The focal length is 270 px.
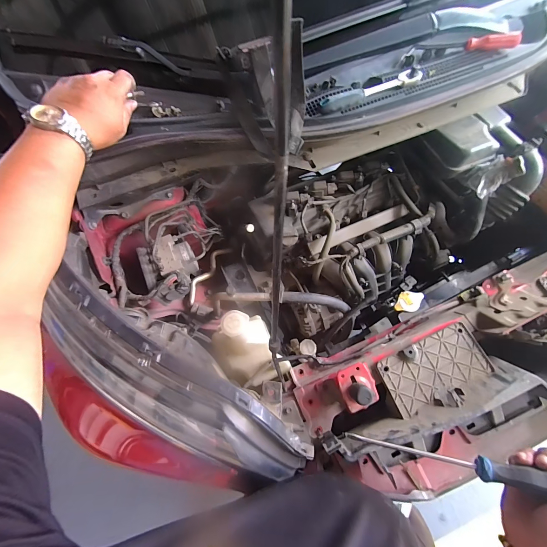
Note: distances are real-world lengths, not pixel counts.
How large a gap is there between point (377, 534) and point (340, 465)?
0.162 metres

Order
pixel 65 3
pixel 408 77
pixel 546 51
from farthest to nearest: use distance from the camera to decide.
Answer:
1. pixel 65 3
2. pixel 546 51
3. pixel 408 77

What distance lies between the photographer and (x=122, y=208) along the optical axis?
0.594m

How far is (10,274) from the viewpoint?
0.260 meters

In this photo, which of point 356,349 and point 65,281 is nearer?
point 65,281

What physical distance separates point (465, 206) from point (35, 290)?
35.49 inches

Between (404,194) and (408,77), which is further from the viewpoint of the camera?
(404,194)

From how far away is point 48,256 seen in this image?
29.9 cm

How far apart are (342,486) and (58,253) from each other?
18.23 inches

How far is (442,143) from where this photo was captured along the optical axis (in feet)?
1.982

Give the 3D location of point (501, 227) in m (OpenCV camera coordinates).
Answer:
(0.828, -0.167, 0.990)

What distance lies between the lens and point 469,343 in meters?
0.506

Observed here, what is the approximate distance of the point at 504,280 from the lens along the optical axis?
20.01 inches

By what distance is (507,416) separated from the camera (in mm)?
513

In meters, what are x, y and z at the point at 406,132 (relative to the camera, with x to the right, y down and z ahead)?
(0.267, -0.284, 0.548)

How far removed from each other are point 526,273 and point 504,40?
0.447m

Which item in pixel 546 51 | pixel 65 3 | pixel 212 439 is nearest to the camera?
pixel 212 439

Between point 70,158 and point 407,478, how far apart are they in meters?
0.711

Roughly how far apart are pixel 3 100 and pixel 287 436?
0.708m

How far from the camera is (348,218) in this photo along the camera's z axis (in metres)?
0.741

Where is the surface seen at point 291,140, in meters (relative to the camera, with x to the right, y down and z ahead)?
(0.027, -0.204, 0.417)

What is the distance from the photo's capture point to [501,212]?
0.659 metres

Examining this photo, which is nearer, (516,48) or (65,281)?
(65,281)
